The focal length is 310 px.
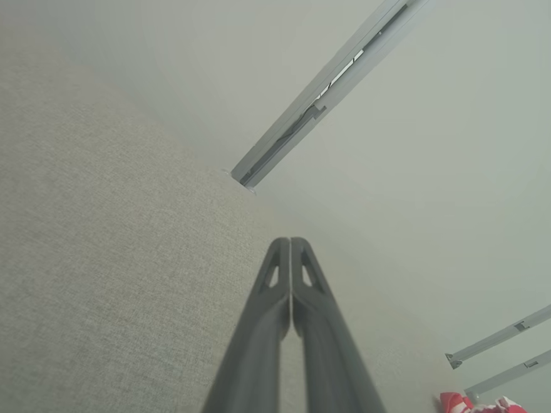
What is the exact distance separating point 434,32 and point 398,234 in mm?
493

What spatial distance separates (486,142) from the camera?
712 mm

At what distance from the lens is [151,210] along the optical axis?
0.868ft

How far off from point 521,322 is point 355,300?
3.251ft

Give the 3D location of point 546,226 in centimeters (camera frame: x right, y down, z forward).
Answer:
(80.1, 5.8, 82.7)

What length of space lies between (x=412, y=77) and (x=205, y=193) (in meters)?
0.546

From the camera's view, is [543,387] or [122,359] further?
[543,387]

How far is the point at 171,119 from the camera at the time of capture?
692 mm

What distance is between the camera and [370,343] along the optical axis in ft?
1.246

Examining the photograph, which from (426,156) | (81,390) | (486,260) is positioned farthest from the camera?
(486,260)

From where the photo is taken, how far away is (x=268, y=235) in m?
0.377

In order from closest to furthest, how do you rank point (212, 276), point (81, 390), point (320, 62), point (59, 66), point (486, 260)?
point (81, 390), point (212, 276), point (59, 66), point (320, 62), point (486, 260)

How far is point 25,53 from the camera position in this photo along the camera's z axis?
297 millimetres

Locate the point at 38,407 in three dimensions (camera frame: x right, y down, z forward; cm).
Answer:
(-10.9, 9.2, 13.5)

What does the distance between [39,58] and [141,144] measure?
12.4 cm

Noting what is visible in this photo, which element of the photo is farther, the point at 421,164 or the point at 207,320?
the point at 421,164

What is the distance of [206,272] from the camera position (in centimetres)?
25.9

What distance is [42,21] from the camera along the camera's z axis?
59.7cm

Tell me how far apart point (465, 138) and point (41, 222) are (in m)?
0.811

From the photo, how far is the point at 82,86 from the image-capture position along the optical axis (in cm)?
32.5

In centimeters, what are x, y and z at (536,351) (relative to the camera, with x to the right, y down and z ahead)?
(92.3, 51.3, 95.9)

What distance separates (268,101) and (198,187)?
15.55 inches

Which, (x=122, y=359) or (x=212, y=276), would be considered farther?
(x=212, y=276)
